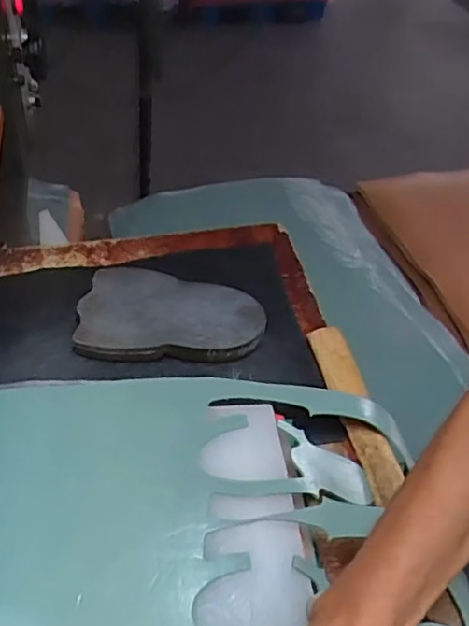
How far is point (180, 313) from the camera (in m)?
0.63
